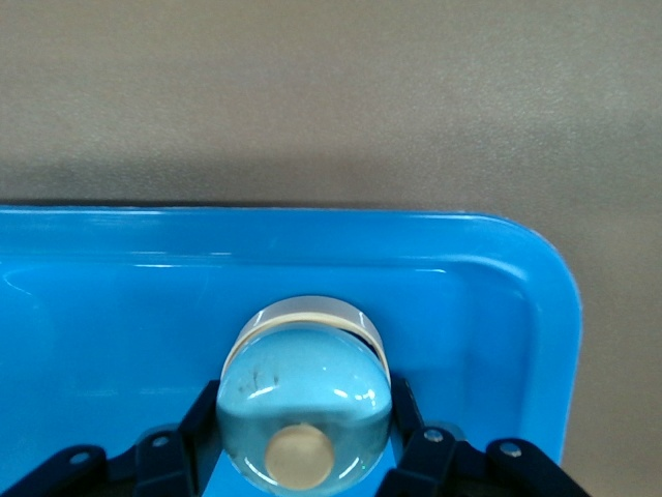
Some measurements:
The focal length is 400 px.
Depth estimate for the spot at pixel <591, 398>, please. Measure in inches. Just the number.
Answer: 6.1
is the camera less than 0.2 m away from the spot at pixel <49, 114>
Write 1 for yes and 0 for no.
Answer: 1
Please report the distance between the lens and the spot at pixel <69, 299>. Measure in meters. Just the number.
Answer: 0.149
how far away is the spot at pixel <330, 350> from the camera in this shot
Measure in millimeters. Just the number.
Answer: 120
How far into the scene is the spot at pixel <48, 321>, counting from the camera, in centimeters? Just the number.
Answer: 15.1
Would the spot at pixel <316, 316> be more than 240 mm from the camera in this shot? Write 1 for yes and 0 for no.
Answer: 0
